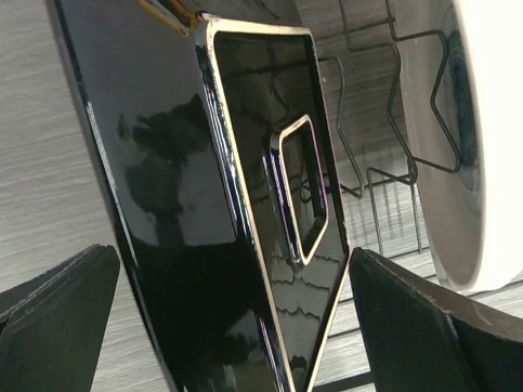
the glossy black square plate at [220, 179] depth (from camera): 0.124 m
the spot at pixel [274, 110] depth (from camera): 0.169 m
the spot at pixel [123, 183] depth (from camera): 0.107 m
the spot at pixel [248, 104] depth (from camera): 0.143 m
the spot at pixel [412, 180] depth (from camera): 0.327 m
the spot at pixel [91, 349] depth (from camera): 0.121 m
